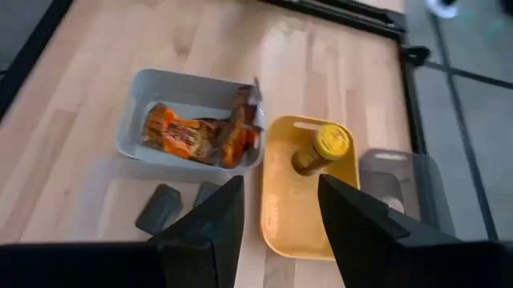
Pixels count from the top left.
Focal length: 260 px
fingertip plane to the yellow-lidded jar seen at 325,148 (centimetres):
24
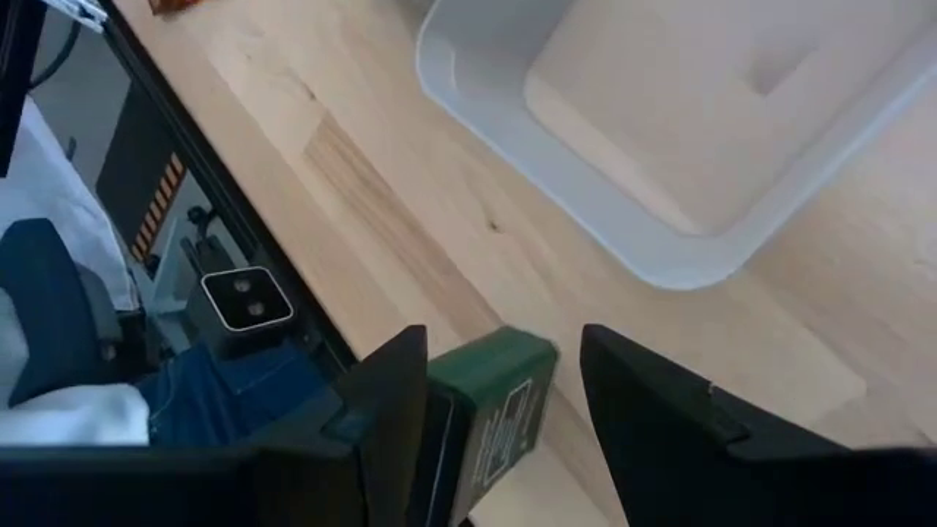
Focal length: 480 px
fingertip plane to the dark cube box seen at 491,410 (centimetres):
4
